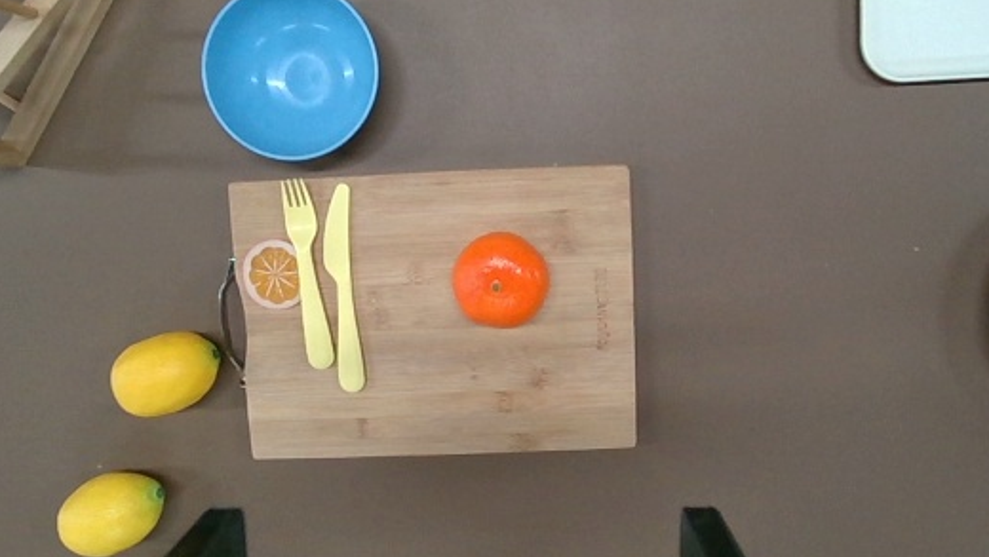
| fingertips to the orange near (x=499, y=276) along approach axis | 39.0 cm. |
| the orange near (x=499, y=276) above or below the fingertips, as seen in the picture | Above. |
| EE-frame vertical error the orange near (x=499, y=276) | 0.5 cm up. |
